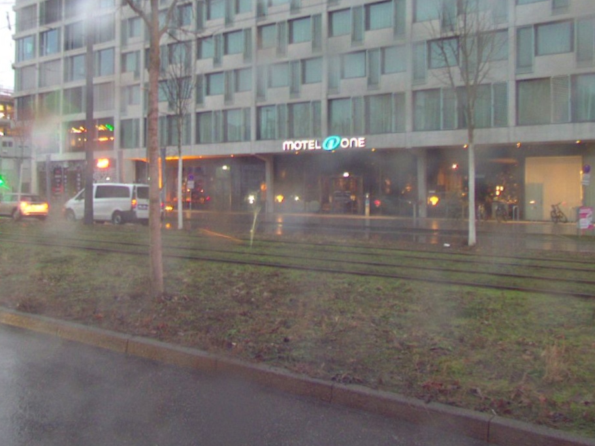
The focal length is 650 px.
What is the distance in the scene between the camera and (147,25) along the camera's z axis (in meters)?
7.37

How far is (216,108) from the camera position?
47.7 metres

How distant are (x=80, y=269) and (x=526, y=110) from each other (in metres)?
23.9

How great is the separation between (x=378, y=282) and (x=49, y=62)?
6088cm

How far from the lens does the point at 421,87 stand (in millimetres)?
39281

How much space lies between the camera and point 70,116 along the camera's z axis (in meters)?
60.7

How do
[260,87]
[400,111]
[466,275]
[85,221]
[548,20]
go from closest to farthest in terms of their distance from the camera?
[466,275], [85,221], [548,20], [400,111], [260,87]

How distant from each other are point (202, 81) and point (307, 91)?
2178 cm

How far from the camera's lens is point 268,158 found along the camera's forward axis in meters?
47.2

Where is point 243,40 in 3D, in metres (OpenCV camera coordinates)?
(-3.90, -12.83, 46.41)

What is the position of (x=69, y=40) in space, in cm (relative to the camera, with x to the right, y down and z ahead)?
(-2219, -1732, 6026)

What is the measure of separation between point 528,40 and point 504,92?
2.82 meters

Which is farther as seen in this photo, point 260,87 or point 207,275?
point 260,87

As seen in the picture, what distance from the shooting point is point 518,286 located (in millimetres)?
9212

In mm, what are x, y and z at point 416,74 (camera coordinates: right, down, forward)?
(6922, -8523, 39372)

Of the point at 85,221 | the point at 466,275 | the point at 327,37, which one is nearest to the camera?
the point at 466,275

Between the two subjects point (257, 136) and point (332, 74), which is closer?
point (332, 74)

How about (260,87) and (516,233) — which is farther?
(260,87)

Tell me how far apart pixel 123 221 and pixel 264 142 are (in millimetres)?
20526

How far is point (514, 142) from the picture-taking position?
36512 mm

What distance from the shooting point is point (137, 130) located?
52.3 metres

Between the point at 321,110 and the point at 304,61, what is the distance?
3.62 m

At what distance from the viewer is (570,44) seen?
35194mm
